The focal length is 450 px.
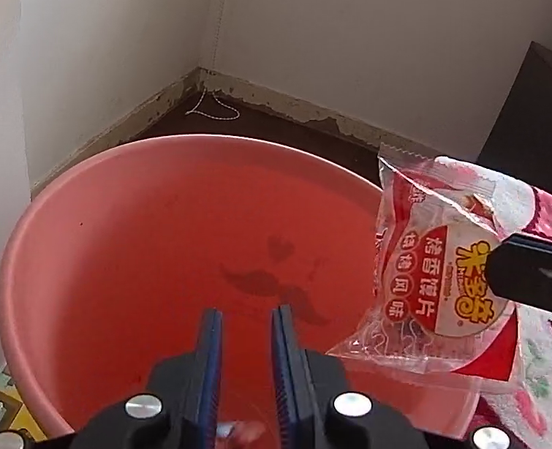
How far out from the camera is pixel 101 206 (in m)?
0.24

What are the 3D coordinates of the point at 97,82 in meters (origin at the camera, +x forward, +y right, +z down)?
(0.925, -0.399, -0.318)

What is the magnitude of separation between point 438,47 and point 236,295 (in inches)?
45.38

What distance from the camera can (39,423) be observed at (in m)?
0.12

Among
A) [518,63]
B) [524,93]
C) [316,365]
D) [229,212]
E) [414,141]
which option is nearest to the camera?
[316,365]

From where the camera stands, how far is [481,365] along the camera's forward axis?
0.14 m

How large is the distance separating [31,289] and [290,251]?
7.24 inches

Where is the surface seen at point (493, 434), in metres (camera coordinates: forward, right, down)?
(0.071, 0.041, 0.039)

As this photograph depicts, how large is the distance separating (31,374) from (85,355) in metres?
0.13

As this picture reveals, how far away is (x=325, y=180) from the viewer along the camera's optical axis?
0.935 feet

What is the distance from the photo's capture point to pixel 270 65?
1.39 metres

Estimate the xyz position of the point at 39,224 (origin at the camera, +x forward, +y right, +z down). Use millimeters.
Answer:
(191, -111, 1)

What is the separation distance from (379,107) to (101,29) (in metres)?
0.88

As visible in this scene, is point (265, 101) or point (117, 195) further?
point (265, 101)

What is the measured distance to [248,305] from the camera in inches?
13.68

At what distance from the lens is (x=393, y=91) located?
1333 mm

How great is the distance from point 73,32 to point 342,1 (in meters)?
0.79

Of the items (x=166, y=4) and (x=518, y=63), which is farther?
(x=518, y=63)

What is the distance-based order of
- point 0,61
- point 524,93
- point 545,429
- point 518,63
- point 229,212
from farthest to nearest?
point 518,63 → point 524,93 → point 0,61 → point 229,212 → point 545,429

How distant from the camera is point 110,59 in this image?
0.94 meters

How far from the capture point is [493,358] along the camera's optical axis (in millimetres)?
140
